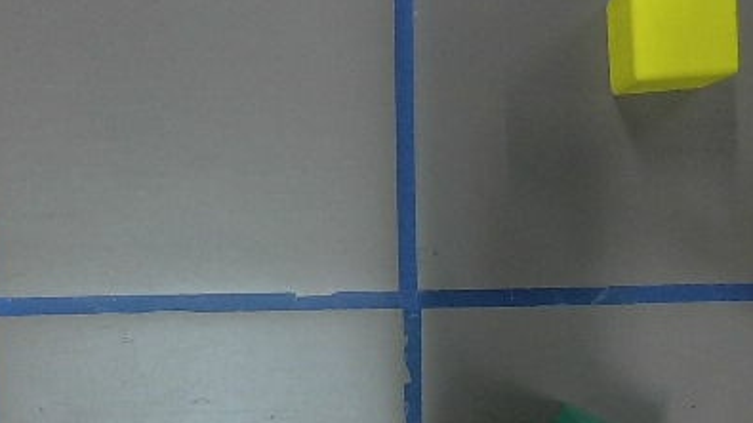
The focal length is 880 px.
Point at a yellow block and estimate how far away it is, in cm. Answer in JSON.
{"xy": [671, 20], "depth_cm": 41.5}
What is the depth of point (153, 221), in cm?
47.8
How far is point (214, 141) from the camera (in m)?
0.473
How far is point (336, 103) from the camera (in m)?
0.470
